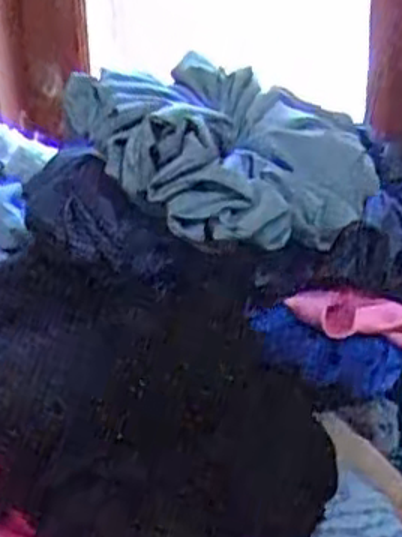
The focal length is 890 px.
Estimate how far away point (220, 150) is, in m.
0.350
